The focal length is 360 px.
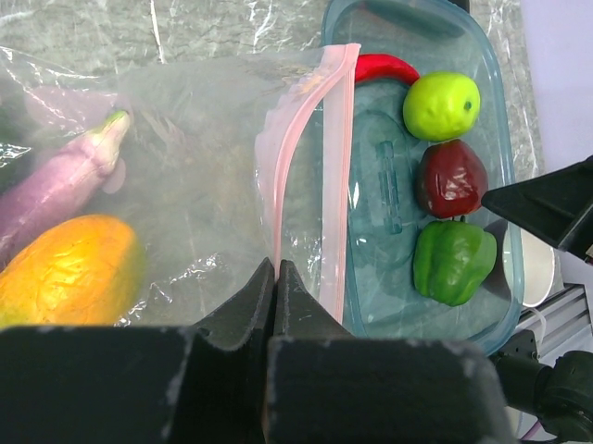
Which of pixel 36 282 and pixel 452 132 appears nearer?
pixel 36 282

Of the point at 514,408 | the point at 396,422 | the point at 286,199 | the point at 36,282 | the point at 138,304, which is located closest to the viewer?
the point at 396,422

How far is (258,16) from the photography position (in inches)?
13.65

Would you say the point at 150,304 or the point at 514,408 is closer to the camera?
the point at 150,304

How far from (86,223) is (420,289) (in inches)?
13.42

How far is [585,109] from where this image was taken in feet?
1.905

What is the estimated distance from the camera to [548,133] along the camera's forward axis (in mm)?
631

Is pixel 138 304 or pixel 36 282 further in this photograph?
pixel 138 304

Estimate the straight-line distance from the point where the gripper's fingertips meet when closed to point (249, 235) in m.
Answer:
0.178

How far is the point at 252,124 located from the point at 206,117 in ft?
0.135

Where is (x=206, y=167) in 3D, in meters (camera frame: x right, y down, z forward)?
(-0.076, -0.049, 0.311)

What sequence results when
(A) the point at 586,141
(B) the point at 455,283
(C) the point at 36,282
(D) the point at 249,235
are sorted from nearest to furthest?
(C) the point at 36,282, (D) the point at 249,235, (B) the point at 455,283, (A) the point at 586,141

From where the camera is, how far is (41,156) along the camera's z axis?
9.95 inches

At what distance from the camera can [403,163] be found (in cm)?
43.0

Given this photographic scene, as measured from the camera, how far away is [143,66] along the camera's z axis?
0.955 feet

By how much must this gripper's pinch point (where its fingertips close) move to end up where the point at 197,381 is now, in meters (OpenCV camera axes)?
(-0.005, 0.000, -0.109)

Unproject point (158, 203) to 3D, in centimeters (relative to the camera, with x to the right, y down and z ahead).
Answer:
(-10.9, -1.6, 29.0)

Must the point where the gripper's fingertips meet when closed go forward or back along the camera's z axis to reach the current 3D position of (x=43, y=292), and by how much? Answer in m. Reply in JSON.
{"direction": "forward", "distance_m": 0.026}

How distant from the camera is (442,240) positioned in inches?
15.30

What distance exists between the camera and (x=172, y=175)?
297mm

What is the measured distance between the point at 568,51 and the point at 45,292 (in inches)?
30.26

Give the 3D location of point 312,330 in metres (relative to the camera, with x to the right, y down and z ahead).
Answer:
(0.004, 0.023, 0.078)

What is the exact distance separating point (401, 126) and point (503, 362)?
1.069 ft

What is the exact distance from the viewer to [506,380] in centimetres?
44.0

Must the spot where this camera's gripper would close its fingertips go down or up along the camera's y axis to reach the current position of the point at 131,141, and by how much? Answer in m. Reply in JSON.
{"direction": "up", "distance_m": 0.082}

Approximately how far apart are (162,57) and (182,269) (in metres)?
0.177

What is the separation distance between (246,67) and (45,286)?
0.249 metres
